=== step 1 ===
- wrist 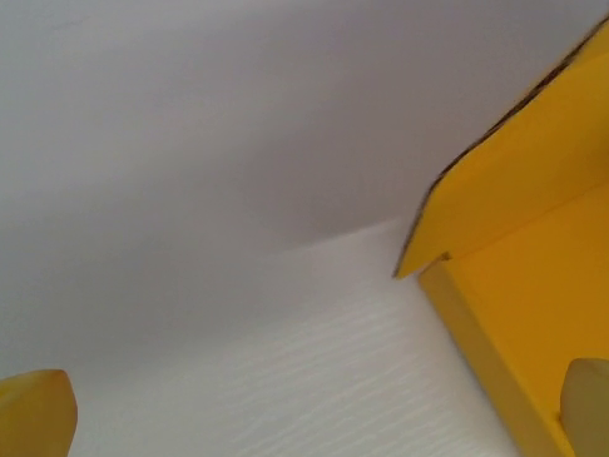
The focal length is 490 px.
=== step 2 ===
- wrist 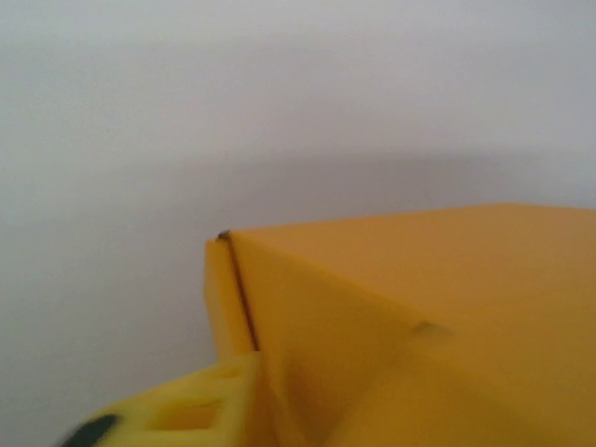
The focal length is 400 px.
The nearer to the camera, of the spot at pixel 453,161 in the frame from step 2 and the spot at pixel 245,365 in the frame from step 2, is the spot at pixel 245,365 in the frame from step 2.
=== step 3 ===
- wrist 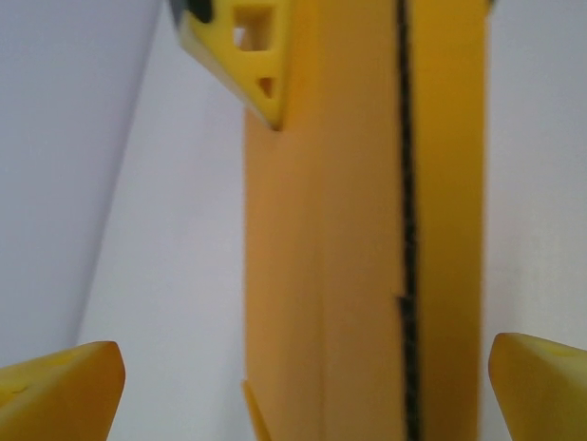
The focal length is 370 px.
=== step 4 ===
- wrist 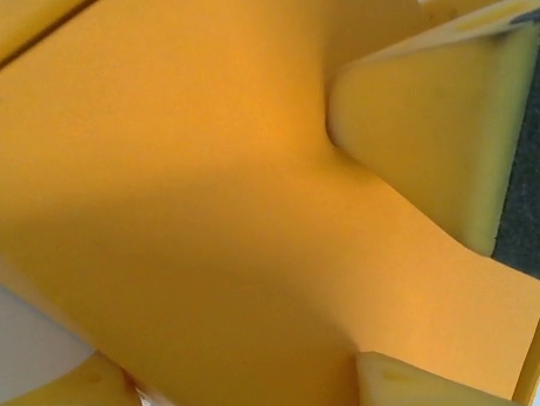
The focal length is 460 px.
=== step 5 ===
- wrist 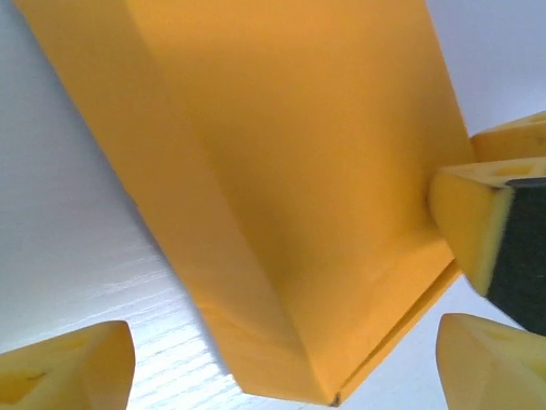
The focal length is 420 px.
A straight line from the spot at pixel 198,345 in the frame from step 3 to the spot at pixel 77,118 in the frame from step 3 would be sixteen inches long.
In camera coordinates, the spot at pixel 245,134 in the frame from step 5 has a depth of four inches.
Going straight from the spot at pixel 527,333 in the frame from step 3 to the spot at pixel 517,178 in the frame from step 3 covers three inches.
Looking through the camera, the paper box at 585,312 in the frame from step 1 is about ten inches away.
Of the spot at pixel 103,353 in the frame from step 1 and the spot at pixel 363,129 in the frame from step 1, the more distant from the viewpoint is the spot at pixel 363,129 in the frame from step 1.
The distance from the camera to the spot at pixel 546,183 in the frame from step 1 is eight inches.
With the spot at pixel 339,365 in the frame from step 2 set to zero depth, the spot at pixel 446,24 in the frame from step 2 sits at eight inches.
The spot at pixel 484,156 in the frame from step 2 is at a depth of ten inches.
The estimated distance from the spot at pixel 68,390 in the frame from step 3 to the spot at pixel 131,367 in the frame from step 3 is fifteen inches.
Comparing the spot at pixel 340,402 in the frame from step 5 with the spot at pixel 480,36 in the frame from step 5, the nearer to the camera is the spot at pixel 340,402 in the frame from step 5.
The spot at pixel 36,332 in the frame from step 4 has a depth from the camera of four inches.
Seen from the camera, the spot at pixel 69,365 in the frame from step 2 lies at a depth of six inches.
